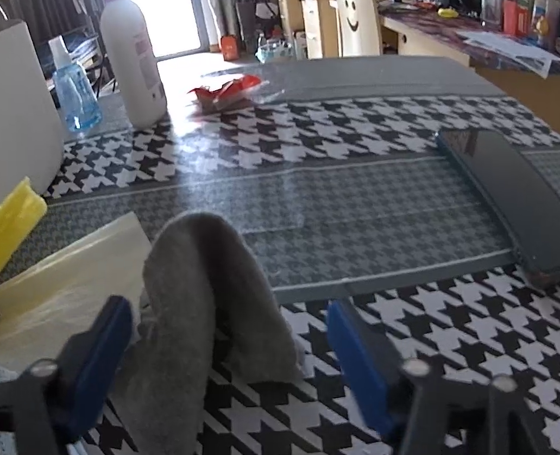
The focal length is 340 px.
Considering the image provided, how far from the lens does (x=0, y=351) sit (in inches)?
4.92

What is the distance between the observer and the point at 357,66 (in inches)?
16.76

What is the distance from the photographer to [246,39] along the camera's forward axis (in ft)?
9.498

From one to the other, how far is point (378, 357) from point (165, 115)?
13.84 inches

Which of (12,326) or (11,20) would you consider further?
(11,20)

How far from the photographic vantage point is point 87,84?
344mm

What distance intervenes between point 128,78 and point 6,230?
0.232m

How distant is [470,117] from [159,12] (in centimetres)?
386.1

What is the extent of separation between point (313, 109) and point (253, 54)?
314.2 centimetres

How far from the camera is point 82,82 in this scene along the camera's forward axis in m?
0.334

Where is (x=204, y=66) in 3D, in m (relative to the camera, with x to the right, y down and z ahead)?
(-0.709, -1.596, 2.970)

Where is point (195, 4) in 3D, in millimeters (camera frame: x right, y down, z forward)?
(-849, -2480, 3018)

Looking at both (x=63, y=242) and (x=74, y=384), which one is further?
(x=63, y=242)

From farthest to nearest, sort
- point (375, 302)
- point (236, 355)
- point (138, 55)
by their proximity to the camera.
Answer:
1. point (138, 55)
2. point (375, 302)
3. point (236, 355)

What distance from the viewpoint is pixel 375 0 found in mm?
774

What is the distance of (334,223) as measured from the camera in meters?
0.205

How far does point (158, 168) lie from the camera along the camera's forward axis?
0.270m

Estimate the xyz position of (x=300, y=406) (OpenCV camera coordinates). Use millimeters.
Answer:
(11, 76, 127)

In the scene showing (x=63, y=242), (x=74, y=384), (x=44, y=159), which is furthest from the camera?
(x=44, y=159)

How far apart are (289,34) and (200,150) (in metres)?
2.508

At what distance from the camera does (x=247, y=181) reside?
0.245m

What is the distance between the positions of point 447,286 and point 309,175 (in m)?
0.127
